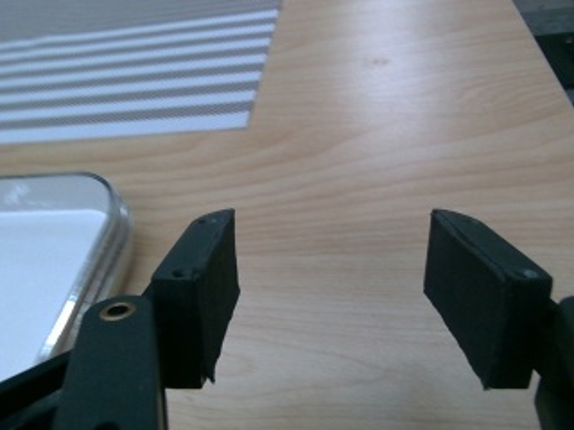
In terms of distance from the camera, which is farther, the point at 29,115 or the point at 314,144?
the point at 29,115

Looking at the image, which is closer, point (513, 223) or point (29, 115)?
point (513, 223)

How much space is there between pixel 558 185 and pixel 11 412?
0.20 metres

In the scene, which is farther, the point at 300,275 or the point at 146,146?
the point at 146,146

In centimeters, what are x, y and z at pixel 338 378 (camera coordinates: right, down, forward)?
(1.8, 5.7, 13.5)

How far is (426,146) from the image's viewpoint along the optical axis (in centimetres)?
19.6

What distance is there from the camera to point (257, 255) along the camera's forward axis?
0.570ft

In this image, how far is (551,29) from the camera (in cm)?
140.4

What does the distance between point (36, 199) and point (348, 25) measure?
23.2 centimetres

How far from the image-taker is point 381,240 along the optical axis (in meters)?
0.17

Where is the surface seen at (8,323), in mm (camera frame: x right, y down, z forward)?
(-117, 46, 167)

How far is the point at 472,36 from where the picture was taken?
9.78 inches

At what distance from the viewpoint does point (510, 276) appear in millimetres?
66

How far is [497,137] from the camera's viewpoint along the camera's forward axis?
190mm

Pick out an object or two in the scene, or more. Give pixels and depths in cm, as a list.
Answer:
- shallow metal tray (11, 260): 18.9 cm

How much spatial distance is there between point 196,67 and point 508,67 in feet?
0.68

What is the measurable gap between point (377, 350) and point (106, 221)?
11.9 cm

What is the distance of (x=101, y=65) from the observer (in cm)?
31.5
